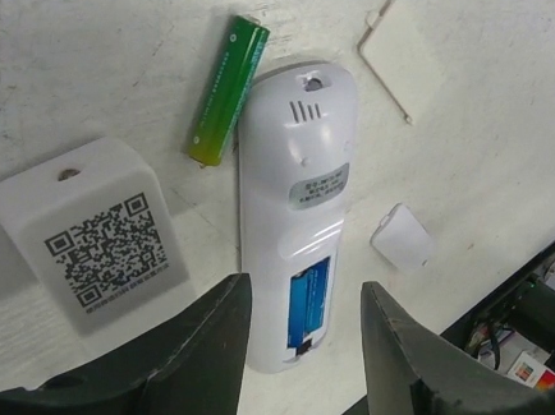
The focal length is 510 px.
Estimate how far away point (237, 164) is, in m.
0.172
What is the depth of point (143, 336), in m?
0.097
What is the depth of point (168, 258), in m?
0.143
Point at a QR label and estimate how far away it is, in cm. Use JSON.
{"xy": [111, 252], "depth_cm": 12.8}
